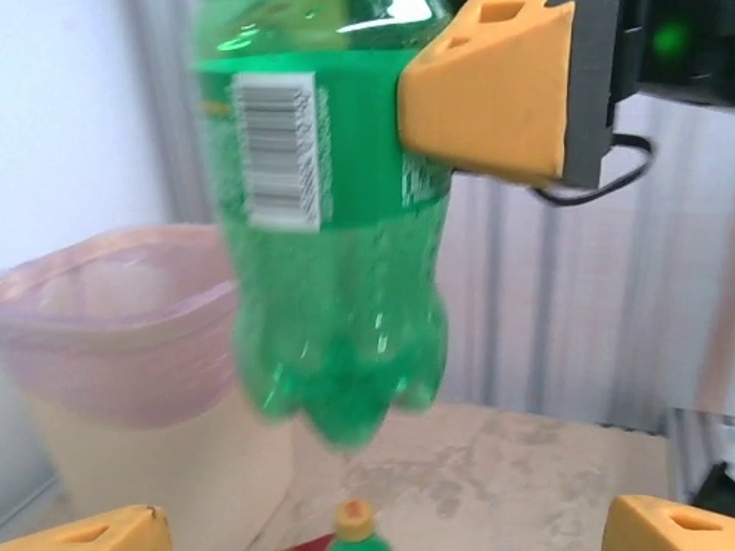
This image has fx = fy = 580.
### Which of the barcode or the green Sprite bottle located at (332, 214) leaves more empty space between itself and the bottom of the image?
the barcode

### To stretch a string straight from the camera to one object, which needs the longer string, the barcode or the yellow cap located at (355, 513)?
the yellow cap

